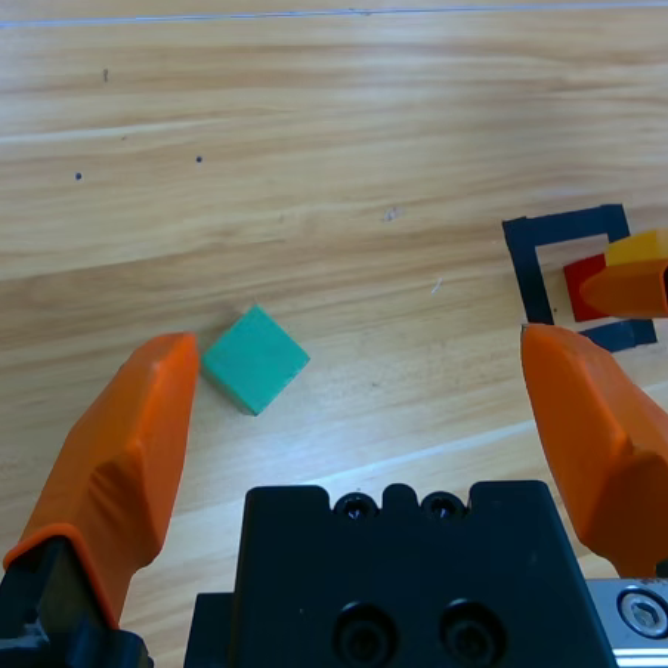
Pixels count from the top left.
How wide does the green cube measure?
about 4.2 cm
How far off is the green cube from whoever took this picture?
about 28.8 cm
